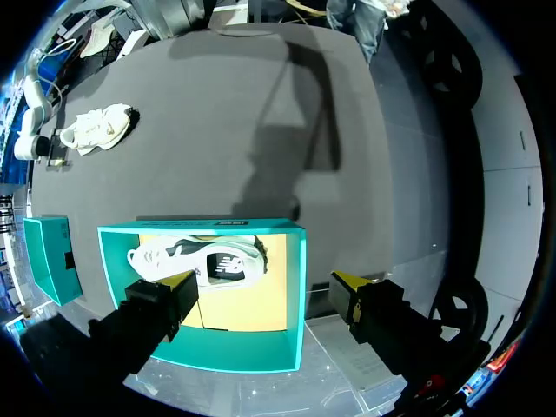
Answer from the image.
The depth of the point at (407, 207) is 115 cm.
The distance between the camera and the white sneaker at (195, 261) comes out to 28 cm.
Going straight from the point at (212, 204) to the white sneaker at (195, 261) covers 14 cm.
The camera sees the point at (409, 265) at a depth of 115 cm.
Looking through the camera, the point at (246, 276) is about 30 cm away.
The point at (212, 204) sits 38 cm from the camera.
